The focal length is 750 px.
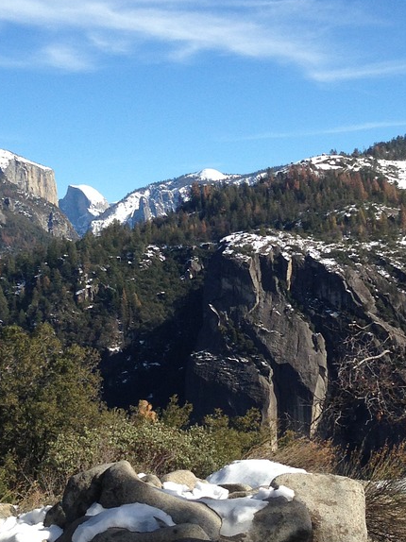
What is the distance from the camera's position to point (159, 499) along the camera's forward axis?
819 centimetres

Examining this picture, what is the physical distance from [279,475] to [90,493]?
221cm

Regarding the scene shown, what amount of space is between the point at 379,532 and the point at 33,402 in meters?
15.1

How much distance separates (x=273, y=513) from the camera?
7996 mm

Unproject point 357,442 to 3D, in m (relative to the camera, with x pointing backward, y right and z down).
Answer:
(-17.05, 3.46, 3.82)

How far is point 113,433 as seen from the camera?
14.9 m

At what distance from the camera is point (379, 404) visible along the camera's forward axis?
1382 centimetres

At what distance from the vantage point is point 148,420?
17634mm

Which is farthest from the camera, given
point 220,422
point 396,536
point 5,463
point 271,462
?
point 220,422

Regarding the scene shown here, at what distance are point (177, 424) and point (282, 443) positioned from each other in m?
6.68

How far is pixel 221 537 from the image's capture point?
25.4ft

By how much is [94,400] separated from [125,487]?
16.6m

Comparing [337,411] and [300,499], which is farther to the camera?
[337,411]

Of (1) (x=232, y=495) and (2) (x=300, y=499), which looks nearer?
(2) (x=300, y=499)

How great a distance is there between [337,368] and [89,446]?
4872mm

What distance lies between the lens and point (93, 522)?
7.55 metres

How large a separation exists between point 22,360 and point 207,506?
1635 centimetres

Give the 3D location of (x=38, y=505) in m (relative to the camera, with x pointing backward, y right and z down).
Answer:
(-12.32, -2.63, 3.74)

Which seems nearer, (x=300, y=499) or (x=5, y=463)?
(x=300, y=499)

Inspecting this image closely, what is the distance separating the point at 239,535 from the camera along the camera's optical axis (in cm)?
780

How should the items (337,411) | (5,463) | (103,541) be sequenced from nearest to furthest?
(103,541), (337,411), (5,463)

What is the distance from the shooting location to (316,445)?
47.0 ft

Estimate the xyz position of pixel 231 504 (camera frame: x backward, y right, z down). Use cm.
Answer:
(-822, 31, 249)
